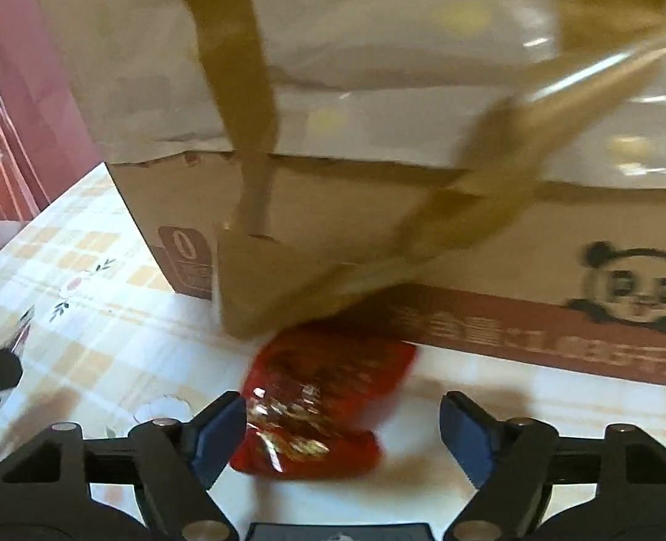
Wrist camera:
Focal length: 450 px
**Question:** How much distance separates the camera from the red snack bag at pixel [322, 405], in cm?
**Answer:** ~17.2 cm

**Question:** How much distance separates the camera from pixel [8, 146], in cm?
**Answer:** ~44.7 cm

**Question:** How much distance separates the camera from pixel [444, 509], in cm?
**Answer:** ~13.7 cm

